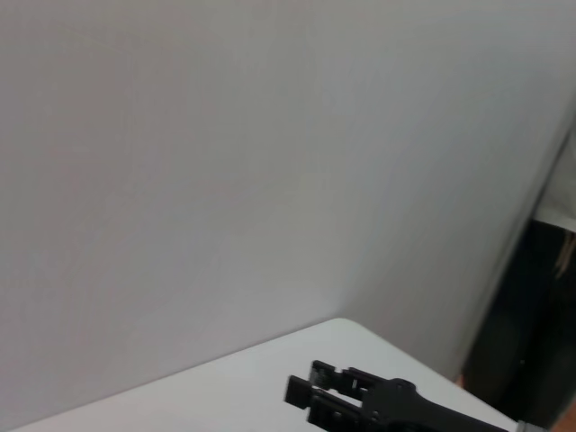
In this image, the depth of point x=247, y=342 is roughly 0.66 meters.
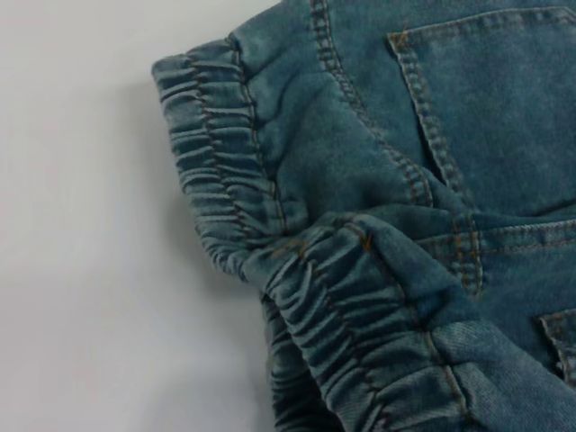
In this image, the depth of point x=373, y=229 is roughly 0.22 meters.
